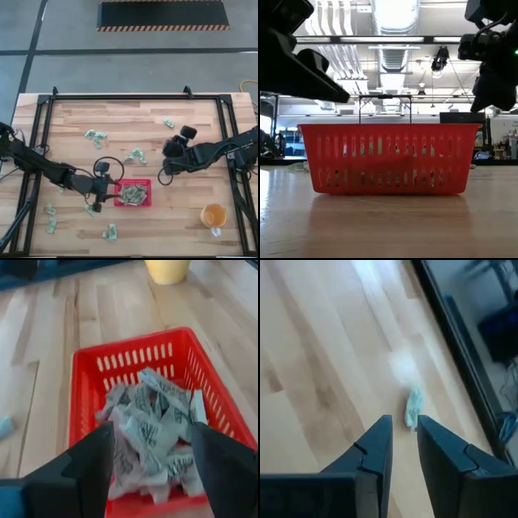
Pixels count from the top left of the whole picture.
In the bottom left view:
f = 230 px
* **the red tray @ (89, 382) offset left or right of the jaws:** 5.2 centimeters left
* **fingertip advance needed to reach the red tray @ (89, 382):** 11.8 centimeters
